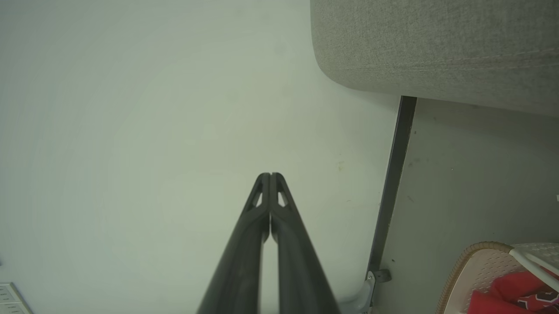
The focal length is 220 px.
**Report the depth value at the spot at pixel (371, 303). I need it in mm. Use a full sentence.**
Along the camera's viewing axis, the spot at pixel (371, 303) is 915 mm out.

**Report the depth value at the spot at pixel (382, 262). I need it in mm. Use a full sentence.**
Along the camera's viewing axis, the spot at pixel (382, 262) is 852 mm out.

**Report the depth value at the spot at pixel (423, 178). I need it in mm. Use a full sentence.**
Along the camera's viewing axis, the spot at pixel (423, 178) is 625 mm out.

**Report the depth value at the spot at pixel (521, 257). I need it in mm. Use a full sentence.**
Along the camera's viewing axis, the spot at pixel (521, 257) is 262 mm out.

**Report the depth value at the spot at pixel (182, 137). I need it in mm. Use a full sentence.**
Along the camera's viewing axis, the spot at pixel (182, 137) is 545 mm out.

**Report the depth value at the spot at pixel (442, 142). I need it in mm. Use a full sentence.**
Along the camera's viewing axis, the spot at pixel (442, 142) is 552 mm out.

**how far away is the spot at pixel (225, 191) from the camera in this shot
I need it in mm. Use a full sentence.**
The spot at pixel (225, 191) is at a depth of 632 mm.

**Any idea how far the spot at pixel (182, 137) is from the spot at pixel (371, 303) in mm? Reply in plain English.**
Straight-line distance, the spot at pixel (182, 137) to the spot at pixel (371, 303): 975 mm.

